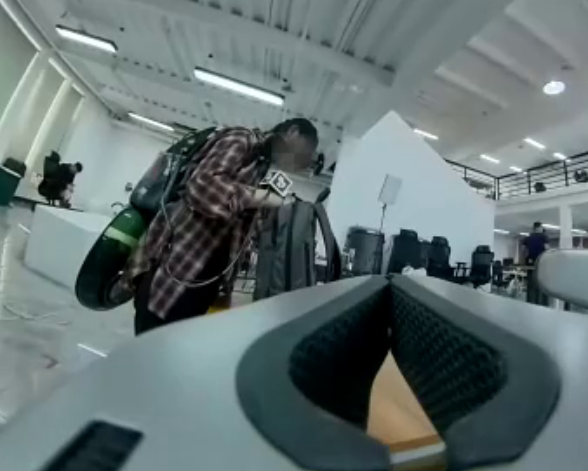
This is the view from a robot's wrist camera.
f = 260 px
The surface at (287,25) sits 2.13 m from the camera.
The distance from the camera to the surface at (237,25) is 2.17 m.
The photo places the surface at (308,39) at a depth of 2.25 m.
